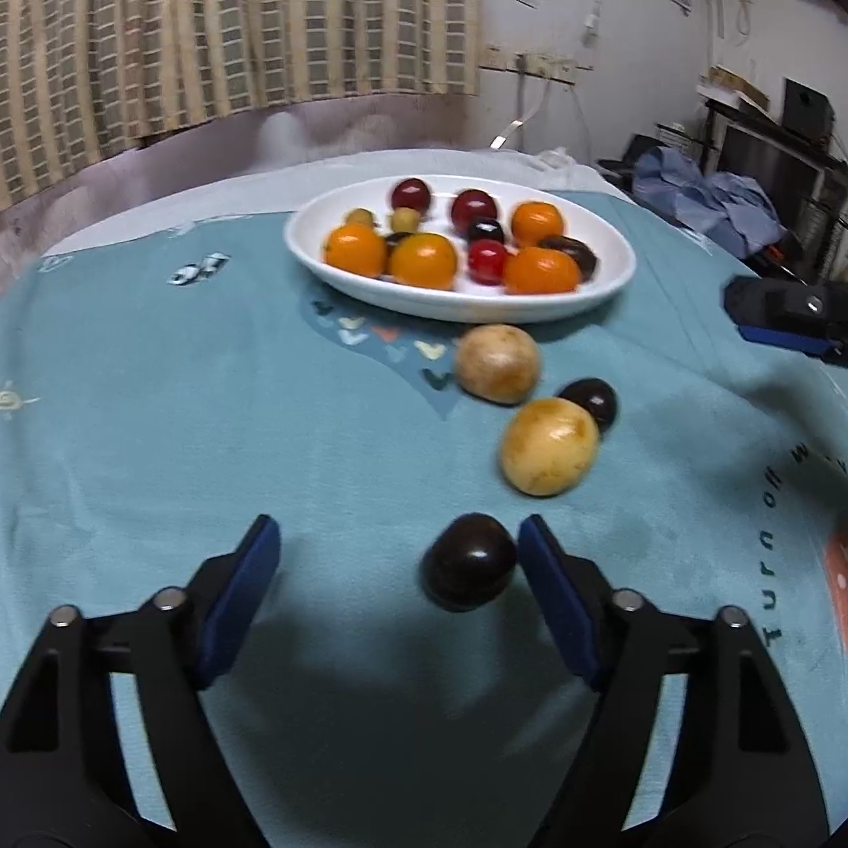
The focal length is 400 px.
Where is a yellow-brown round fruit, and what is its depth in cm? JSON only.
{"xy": [550, 447], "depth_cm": 13.2}
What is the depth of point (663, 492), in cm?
14.4
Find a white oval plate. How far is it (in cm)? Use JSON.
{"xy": [606, 294], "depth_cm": 19.3}
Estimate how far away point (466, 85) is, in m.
0.71
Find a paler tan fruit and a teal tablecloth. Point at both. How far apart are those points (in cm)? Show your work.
Paler tan fruit: pixel (498, 364), depth ≈ 16.9 cm
Teal tablecloth: pixel (137, 424), depth ≈ 17.5 cm
Offset in the image plane ≈ 17.9 cm
Depth offset = 17.5 - 16.9 = 0.6 cm
Straight-line distance = √(offset in the image plane² + depth offset²) = √(17.9² + 0.6²) = 17.9 cm
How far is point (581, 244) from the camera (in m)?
0.24
